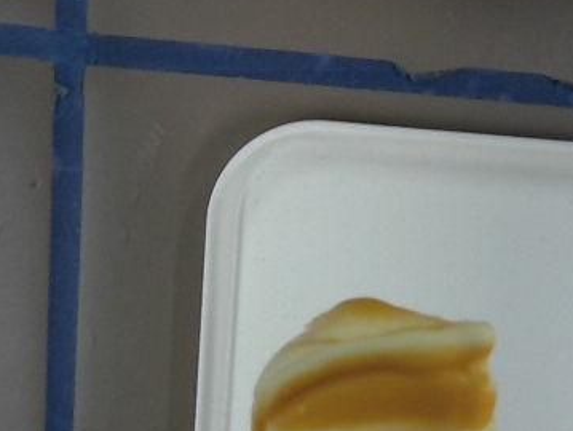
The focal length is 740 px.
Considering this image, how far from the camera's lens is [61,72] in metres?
0.243

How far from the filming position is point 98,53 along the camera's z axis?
24.2cm

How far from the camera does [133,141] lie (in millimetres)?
247

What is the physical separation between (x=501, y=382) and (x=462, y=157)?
81 millimetres

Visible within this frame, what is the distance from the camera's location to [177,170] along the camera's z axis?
0.248 m

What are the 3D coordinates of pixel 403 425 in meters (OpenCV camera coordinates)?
(0.022, 0.039, 0.138)

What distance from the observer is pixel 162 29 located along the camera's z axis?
0.790 feet

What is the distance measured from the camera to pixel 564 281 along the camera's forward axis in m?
0.254

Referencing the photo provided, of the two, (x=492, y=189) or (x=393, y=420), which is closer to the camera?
(x=393, y=420)

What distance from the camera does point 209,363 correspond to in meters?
0.252

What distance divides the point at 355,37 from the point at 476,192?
0.214ft

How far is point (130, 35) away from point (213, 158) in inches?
1.85

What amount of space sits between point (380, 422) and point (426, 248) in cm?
12.1

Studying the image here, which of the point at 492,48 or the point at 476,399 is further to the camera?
the point at 492,48

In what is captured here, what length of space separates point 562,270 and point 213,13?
0.478 feet

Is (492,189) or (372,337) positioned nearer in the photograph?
(372,337)

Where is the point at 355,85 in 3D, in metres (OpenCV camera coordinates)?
(0.023, -0.043, 0.244)

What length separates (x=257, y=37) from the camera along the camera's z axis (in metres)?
0.242

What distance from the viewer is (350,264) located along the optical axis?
0.252 meters

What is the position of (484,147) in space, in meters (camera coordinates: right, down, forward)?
(0.065, -0.022, 0.244)

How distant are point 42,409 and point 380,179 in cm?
14.3
